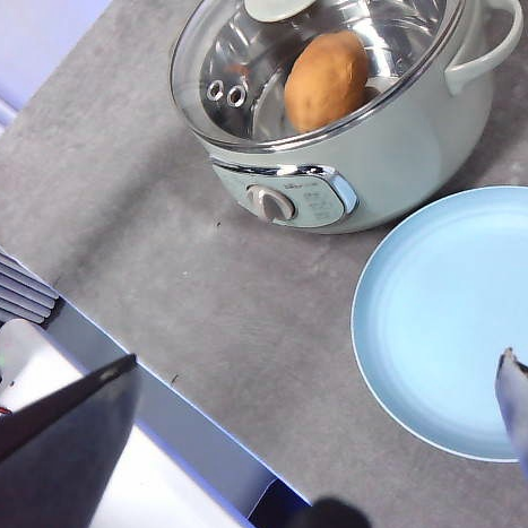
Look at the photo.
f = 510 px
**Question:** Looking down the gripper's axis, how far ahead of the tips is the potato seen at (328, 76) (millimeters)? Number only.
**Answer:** 314

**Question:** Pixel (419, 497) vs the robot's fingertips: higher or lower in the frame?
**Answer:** lower

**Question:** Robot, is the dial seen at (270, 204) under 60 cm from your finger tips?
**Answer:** yes

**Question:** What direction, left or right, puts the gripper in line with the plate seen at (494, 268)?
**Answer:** right

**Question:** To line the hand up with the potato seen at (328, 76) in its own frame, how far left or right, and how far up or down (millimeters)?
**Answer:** right 7 / up 69

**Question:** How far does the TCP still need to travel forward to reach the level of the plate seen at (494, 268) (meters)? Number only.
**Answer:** 0.242

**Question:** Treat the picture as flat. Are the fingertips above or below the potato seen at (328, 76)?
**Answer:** below

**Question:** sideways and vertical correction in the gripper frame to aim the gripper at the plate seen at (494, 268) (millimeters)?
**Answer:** right 131 / down 65

